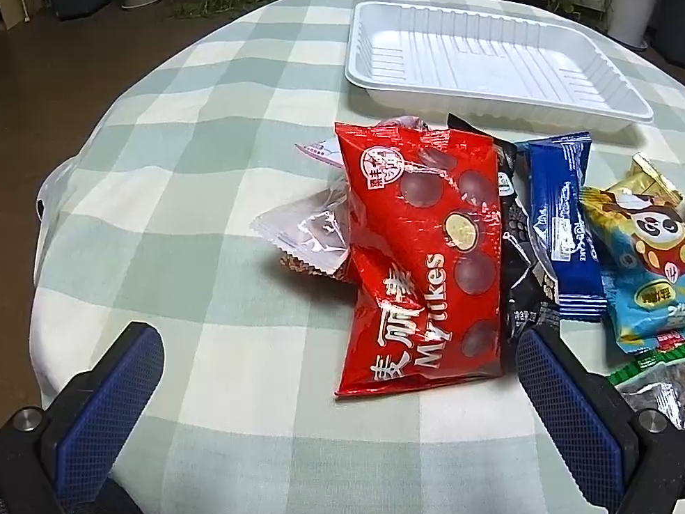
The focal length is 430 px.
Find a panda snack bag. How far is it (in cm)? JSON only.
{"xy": [651, 292], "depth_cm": 19.9}
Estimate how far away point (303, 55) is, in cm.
42.4
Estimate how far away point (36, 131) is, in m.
1.238
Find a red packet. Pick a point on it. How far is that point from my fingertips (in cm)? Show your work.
Where the fingertips would meet: pixel (338, 318), depth ≈ 13.1 cm
Red packet: pixel (423, 194), depth ≈ 19.2 cm
Ahead = object depth − fingertip depth = 19.2 − 13.1 = 6.1 cm
Right of the fingertips ≈ 3.8 cm
Down from the fingertips ≈ -4.0 cm
Total distance = √(ahead² + right² + down²) = √(6.1² + 3.8² + (-4.0)²) = 8.2 cm
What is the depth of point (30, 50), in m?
1.748
